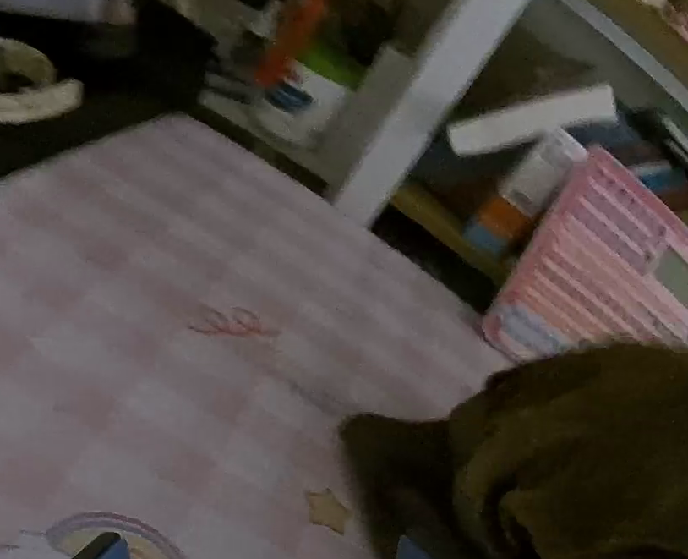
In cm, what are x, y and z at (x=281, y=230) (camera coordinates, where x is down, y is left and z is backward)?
(-3.9, 4.8, -49.4)

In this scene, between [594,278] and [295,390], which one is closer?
[295,390]

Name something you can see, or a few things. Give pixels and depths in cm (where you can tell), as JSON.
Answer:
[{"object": "black stand", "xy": [27, 122], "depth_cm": 36.3}, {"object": "pink toy keyboard", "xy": [627, 282], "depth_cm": 56.6}, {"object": "pink checked tablecloth", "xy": [10, 350], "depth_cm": 25.7}, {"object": "dark olive-brown garment", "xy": [686, 477]}]

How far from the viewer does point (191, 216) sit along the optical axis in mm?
435

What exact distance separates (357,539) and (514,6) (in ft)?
1.424

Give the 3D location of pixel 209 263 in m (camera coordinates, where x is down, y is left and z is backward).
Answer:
(-0.011, 0.086, -0.402)

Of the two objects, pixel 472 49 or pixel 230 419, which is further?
pixel 472 49

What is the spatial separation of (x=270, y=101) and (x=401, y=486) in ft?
1.404

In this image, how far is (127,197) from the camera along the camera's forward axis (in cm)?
40.8

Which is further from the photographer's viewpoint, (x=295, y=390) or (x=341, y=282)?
(x=341, y=282)

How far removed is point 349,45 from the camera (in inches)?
26.78

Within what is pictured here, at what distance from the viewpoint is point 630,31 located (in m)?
0.567

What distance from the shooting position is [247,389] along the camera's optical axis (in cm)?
32.9

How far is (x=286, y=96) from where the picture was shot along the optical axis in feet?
2.024

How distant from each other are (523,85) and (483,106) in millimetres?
54

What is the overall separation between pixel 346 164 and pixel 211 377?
35.6cm

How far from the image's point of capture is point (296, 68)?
60.6cm

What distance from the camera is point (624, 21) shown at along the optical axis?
55.0 cm
